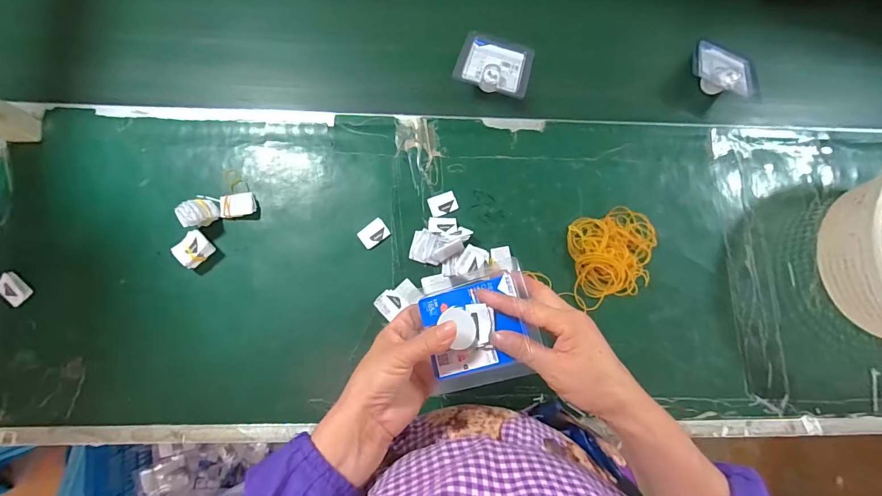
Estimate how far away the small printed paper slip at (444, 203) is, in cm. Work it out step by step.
Edge pixels: (429, 208), (456, 199)
Physical size ~ 3.8 cm
Size in pixels = sqrt((456 - 429)**2 + (208 - 199)**2) = 28 px
Focal length ~ 390 px
Distance from the camera = focal length * physical size / size in pixels = 390 * 3.8 / 28 = 52.9 cm
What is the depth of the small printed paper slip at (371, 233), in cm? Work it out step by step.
Edge pixels: (361, 242), (385, 225)
Physical size ~ 3.9 cm
Size in pixels = sqrt((385 - 361)**2 + (242 - 225)**2) = 29 px
Distance from the camera = focal length * physical size / size in pixels = 390 * 3.9 / 29 = 52.4 cm
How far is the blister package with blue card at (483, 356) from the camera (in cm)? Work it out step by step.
Edge pixels: (432, 358), (539, 331)
Physical size ~ 9.7 cm
Size in pixels = sqrt((539 - 432)**2 + (358 - 331)**2) = 110 px
Distance from the camera = focal length * physical size / size in pixels = 390 * 9.7 / 110 = 34.4 cm
